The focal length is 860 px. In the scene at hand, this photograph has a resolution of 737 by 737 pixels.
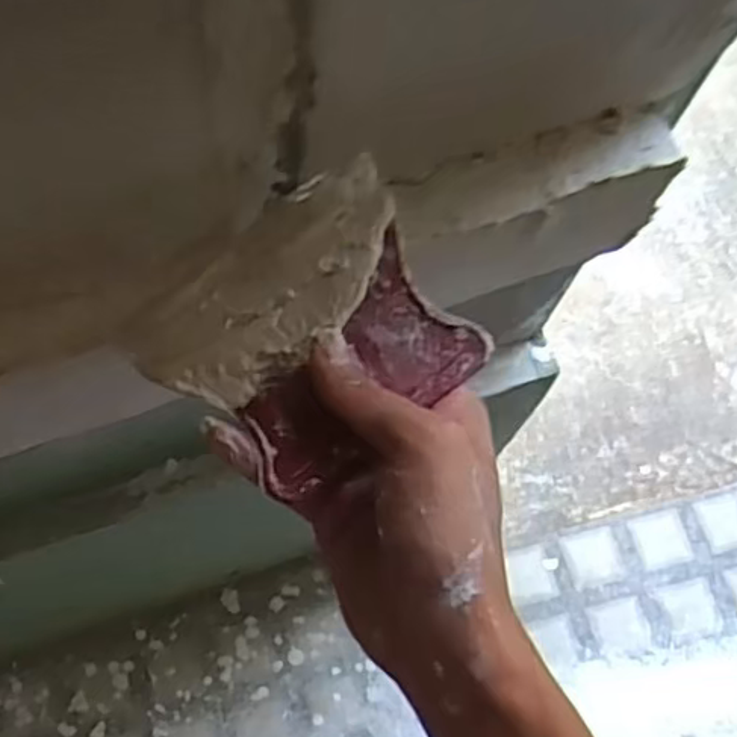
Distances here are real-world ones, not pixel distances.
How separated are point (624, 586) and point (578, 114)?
923 millimetres

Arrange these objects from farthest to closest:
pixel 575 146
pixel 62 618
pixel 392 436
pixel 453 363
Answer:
pixel 62 618 → pixel 575 146 → pixel 453 363 → pixel 392 436

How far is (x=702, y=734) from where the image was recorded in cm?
118.0

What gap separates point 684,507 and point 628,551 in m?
0.109

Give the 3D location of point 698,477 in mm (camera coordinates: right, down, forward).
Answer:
(465, 161, 1306)

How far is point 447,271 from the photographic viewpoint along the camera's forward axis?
45.2 centimetres

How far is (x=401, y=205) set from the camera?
0.430 meters

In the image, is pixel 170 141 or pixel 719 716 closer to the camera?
pixel 170 141

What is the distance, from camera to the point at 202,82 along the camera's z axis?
31.9 cm

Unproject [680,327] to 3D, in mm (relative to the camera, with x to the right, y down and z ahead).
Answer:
(460, -55, 1394)

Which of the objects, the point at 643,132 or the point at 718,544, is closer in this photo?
the point at 643,132

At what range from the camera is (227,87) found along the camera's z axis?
323mm

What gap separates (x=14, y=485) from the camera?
2.134 feet

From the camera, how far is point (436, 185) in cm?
43.2

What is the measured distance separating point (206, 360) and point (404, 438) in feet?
0.300

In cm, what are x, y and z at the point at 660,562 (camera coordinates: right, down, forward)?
(39.9, 27.2, 124.4)

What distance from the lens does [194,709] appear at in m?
1.100

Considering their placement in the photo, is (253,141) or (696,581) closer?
(253,141)

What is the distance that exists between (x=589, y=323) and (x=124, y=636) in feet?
2.719

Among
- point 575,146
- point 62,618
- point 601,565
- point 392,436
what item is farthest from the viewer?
point 601,565

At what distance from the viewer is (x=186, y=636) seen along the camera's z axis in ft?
3.712

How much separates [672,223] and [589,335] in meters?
0.228

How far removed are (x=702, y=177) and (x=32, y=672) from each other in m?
1.260
